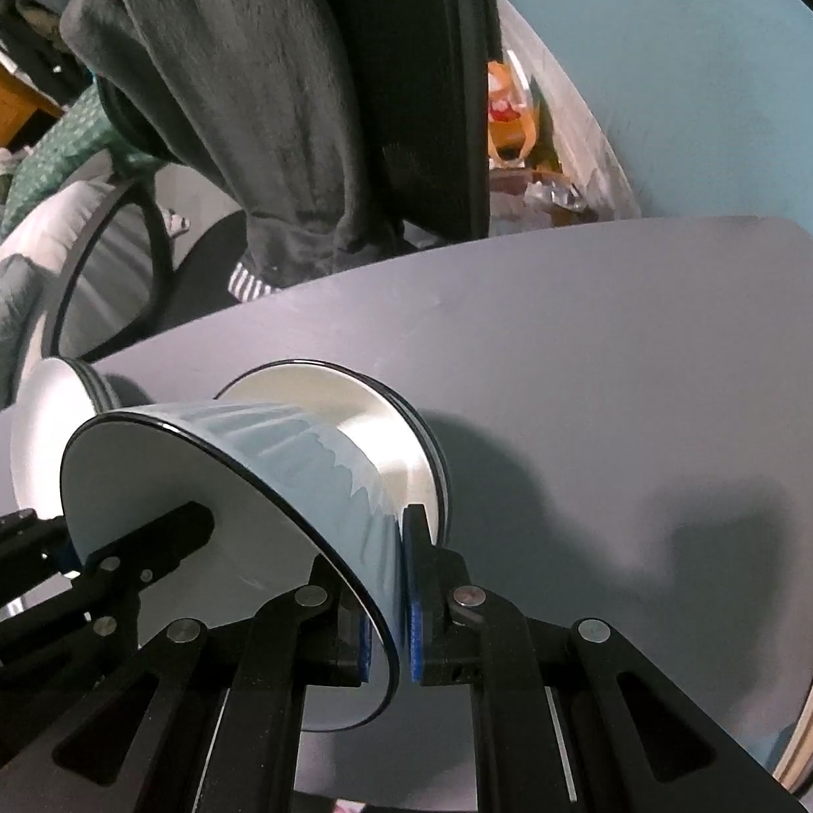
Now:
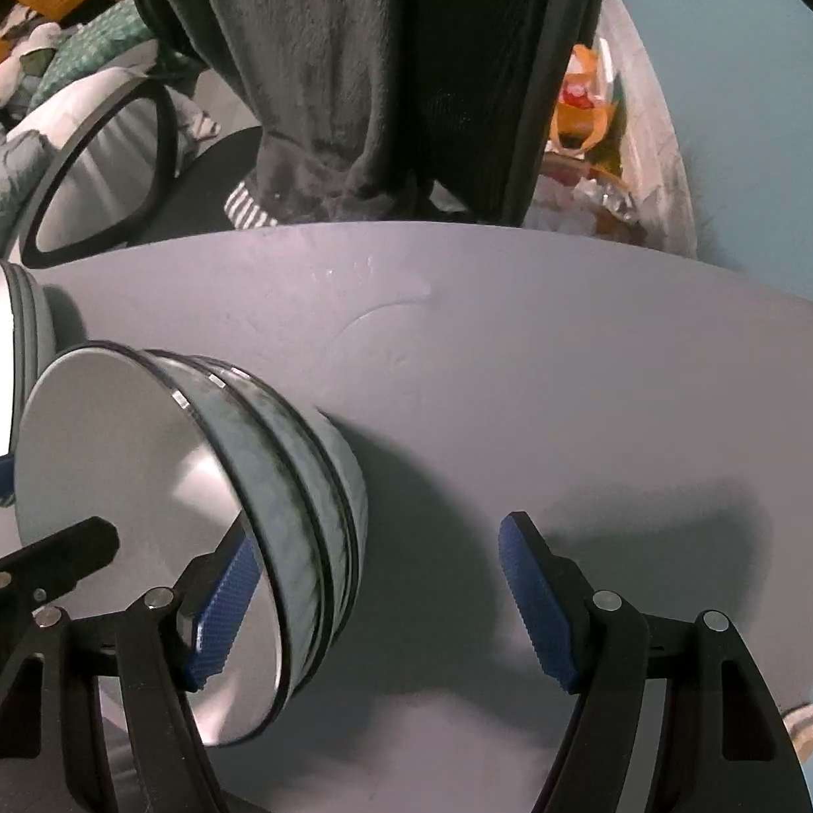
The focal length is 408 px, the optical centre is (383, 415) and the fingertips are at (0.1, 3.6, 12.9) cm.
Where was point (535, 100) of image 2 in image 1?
[473, 128]
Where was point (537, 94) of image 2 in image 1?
[473, 123]
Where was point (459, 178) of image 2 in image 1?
[427, 214]
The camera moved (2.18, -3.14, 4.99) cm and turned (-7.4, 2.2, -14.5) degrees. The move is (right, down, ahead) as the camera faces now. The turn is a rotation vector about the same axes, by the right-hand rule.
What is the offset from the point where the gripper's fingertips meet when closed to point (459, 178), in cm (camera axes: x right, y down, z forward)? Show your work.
Match in image 1: (427, 214)
Lens distortion: too large to triangulate
Depth by eye ≈ 26.2 cm
Right of the camera ≈ 5.6 cm
Down from the camera ≈ -17.6 cm
Offset = (right, down, depth) - fingertips = (5.6, -17.6, 26.2) - (0.1, 3.6, 12.9) = (5.5, -21.2, 13.3) cm
If I closed now, would that point be between the fingertips? no
